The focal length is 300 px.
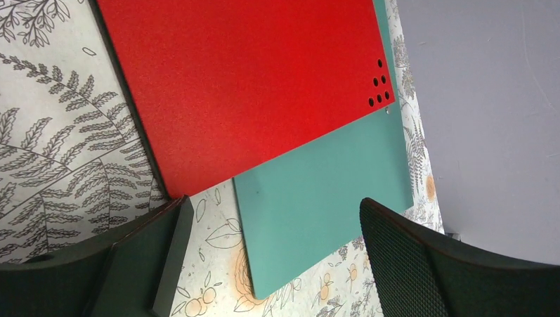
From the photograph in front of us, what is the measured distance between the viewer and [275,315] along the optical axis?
19.5 cm

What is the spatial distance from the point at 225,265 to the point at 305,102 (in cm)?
11.7

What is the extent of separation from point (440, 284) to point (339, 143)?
19.1 cm

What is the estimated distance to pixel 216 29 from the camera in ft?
0.546

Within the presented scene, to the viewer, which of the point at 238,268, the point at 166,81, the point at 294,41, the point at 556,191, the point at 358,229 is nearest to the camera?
the point at 166,81

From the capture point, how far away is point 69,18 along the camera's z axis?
123mm

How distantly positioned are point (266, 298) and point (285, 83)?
0.139m

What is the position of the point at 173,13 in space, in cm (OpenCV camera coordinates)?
(-5.3, -7.3, 15.1)

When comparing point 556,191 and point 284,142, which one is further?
point 556,191

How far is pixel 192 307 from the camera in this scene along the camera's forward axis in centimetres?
15.2

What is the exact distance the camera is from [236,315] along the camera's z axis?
0.171 meters

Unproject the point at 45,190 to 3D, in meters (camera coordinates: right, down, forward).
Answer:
(-0.088, 0.012, 0.111)

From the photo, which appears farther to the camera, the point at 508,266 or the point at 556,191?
the point at 556,191

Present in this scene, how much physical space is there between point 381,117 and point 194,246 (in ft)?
0.768

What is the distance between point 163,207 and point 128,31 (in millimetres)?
82

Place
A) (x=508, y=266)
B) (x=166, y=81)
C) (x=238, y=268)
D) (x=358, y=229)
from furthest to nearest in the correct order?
1. (x=358, y=229)
2. (x=238, y=268)
3. (x=166, y=81)
4. (x=508, y=266)

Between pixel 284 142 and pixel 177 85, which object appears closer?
pixel 177 85

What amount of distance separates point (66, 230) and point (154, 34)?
0.311ft

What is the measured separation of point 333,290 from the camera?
0.245 meters

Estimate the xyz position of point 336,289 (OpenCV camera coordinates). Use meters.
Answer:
(0.047, 0.109, 0.249)

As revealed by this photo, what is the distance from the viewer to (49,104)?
11.5 centimetres

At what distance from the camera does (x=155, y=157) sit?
0.143 meters

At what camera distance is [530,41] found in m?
0.409
